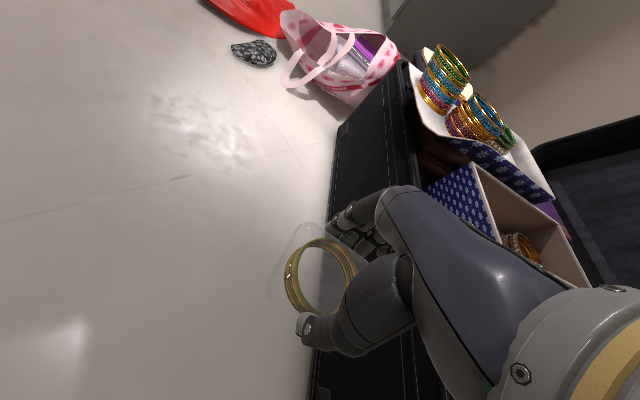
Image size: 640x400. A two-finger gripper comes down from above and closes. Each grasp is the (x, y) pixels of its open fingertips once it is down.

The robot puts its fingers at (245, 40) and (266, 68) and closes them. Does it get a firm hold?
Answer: Yes

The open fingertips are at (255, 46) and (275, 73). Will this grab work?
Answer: No

